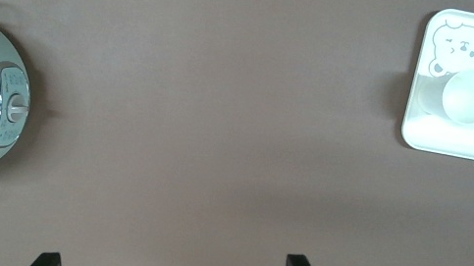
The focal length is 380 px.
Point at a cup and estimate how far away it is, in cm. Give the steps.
Pixel: (463, 97)
Endpoints: (458, 73), (458, 123)
Apparent size = 123 - 73 = 50 px
Actual size ≈ 7.1 cm
Depth = focal length × actual size / apparent size = 380 × 7.1 / 50 = 54.0 cm
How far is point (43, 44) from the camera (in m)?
0.604
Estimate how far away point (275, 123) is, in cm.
61.2
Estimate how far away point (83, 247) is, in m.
0.639
